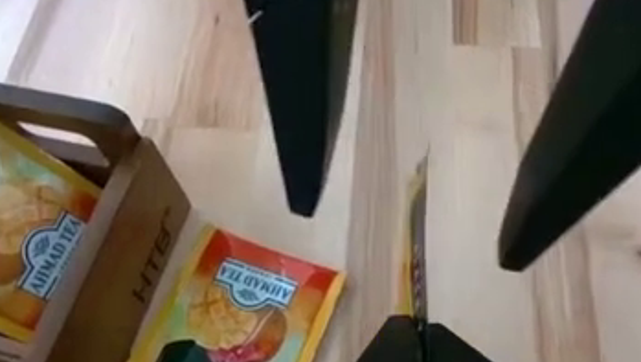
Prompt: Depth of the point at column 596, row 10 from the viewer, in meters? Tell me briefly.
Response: The distance between the lens and the point at column 596, row 10 is 0.098 m.

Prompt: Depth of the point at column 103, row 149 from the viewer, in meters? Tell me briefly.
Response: The distance between the lens and the point at column 103, row 149 is 0.224 m.

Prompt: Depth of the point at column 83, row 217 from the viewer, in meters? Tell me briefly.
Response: The distance between the lens and the point at column 83, row 217 is 0.236 m.

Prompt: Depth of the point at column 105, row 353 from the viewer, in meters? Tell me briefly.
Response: The distance between the lens and the point at column 105, row 353 is 0.216 m.

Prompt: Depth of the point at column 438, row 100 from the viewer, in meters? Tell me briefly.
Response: The distance between the lens and the point at column 438, row 100 is 0.281 m.

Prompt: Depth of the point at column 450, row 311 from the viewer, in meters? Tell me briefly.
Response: The distance between the lens and the point at column 450, row 311 is 0.226 m.

